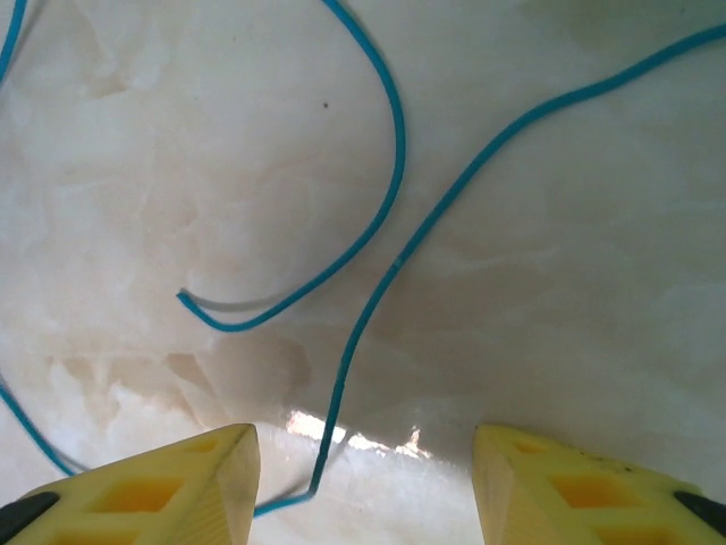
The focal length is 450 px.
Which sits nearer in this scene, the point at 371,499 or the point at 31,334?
the point at 371,499

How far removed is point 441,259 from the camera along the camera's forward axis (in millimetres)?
88

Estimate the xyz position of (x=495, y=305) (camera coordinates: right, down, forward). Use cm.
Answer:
(2.5, 0.6, 8.6)

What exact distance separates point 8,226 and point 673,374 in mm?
162

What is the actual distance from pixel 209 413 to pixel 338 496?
0.04m

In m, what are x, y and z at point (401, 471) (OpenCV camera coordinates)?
(0.008, 0.043, 0.099)

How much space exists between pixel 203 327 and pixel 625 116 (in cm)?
9.8

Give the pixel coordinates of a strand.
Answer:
(340,386)

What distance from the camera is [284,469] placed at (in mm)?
108

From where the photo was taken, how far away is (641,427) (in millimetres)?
82

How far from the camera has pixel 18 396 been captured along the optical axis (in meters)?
0.13

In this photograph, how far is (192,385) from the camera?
0.368ft

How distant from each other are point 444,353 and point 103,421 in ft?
0.32

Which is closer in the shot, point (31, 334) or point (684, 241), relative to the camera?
point (684, 241)

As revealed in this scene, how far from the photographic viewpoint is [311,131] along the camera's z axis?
3.57 inches

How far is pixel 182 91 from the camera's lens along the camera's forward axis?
98 mm

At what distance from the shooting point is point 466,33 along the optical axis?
0.259ft
